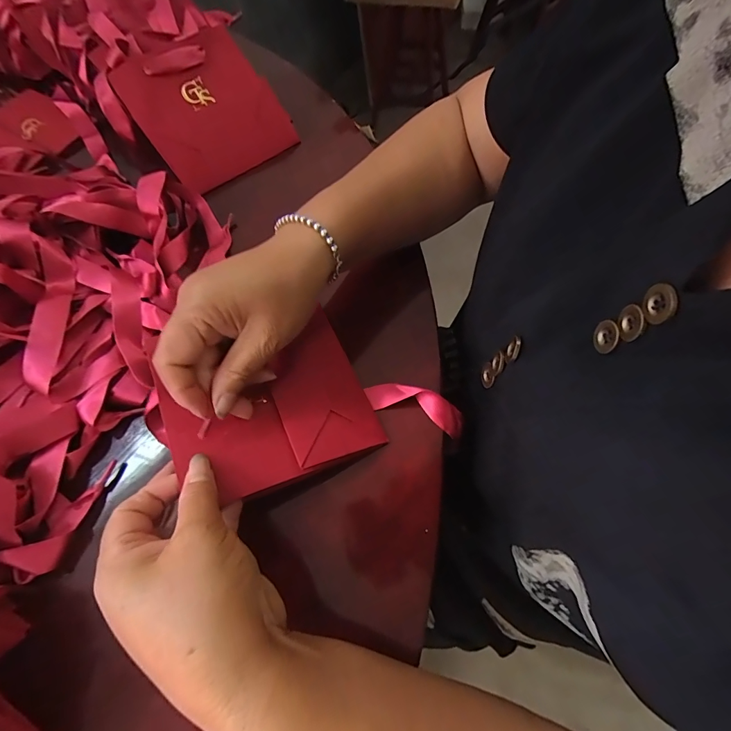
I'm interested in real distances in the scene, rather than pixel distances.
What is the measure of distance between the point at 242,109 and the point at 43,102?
27.1 cm

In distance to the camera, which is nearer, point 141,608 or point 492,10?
point 141,608

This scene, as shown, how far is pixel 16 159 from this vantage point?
0.386 metres

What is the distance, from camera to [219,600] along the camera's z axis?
0.167 meters

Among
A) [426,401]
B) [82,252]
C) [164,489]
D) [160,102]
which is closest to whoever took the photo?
[164,489]

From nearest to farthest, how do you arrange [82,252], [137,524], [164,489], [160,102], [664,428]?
1. [664,428]
2. [137,524]
3. [164,489]
4. [82,252]
5. [160,102]

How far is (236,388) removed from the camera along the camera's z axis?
24.1 cm

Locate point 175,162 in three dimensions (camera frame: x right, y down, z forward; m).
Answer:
(-0.193, -0.206, 0.394)

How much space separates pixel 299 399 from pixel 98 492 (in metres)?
0.157

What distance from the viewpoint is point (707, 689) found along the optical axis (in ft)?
0.461

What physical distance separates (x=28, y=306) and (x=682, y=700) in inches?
18.76

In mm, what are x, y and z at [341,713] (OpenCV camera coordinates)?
(-10, 145, 161)

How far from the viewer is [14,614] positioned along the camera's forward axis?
0.788ft

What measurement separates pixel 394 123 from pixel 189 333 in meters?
1.726

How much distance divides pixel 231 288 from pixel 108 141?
1.443ft

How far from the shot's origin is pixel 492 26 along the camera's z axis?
2.011 metres

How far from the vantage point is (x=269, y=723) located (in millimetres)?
151

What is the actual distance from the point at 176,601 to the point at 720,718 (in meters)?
0.206

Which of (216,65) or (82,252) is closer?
(82,252)

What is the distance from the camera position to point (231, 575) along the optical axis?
0.579 feet

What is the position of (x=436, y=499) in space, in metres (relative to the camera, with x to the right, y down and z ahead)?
(0.050, 0.094, 0.271)

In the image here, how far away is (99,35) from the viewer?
419mm

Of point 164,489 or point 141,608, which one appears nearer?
point 141,608
